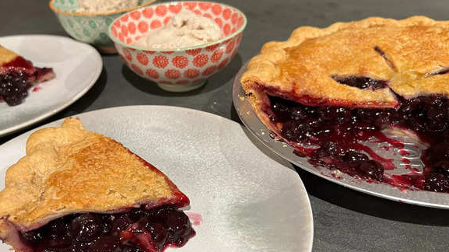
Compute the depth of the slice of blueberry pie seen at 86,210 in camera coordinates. about 316 millimetres
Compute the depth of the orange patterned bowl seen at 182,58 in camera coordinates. about 417 millimetres
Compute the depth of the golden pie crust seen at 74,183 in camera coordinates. about 324 millimetres
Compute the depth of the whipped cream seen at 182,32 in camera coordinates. about 449 millimetres
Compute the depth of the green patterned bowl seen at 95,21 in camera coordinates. about 501 millimetres
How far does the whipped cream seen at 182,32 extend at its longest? about 75 millimetres
